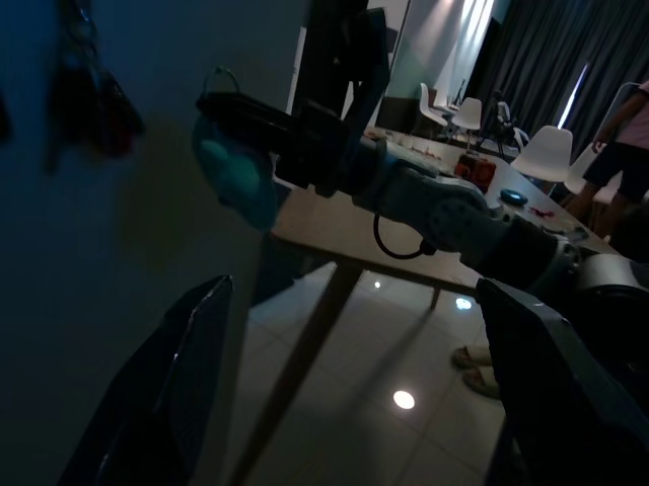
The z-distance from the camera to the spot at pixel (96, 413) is 2.6 in.
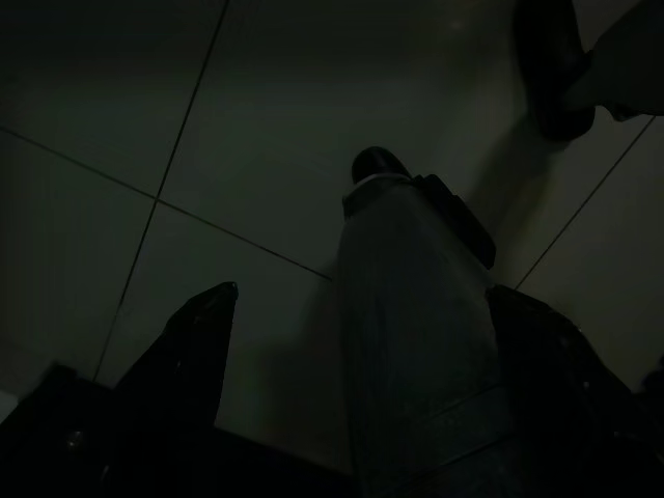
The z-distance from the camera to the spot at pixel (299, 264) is 24.3 in.
